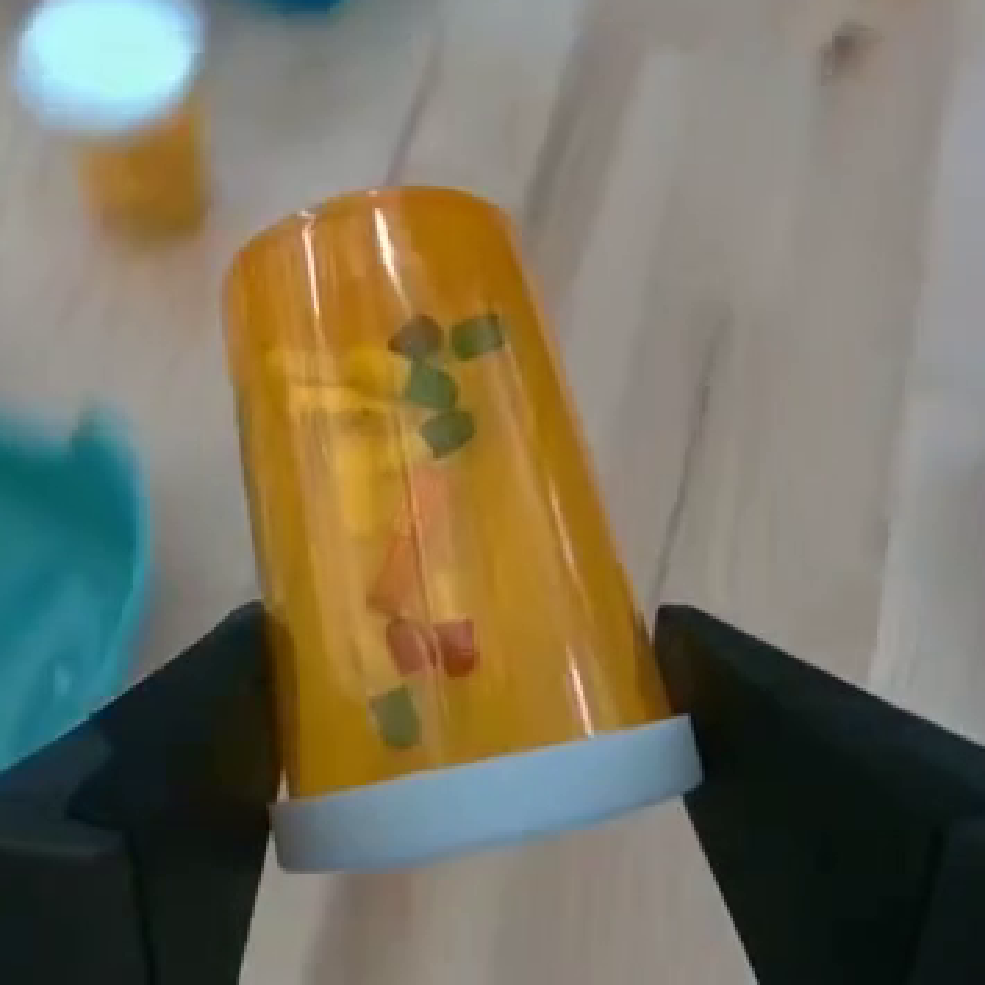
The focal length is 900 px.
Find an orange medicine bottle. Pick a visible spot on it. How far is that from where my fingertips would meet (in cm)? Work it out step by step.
Where the fingertips would meet: at (479, 650), depth ~ 11.0 cm
Orange medicine bottle: at (431, 514), depth ~ 8.7 cm
Ahead = object depth - fingertip depth = 8.7 - 11.0 = -2.3 cm
Right of the fingertips ~ -0.7 cm
Down from the fingertips ~ -1.7 cm
Total distance = sqrt(ahead**2 + right**2 + down**2) = sqrt((-2.3)**2 + (-0.7)**2 + (-1.7)**2) = 2.9 cm
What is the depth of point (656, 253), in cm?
30.4
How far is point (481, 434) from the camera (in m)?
0.092
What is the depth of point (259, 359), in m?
0.098
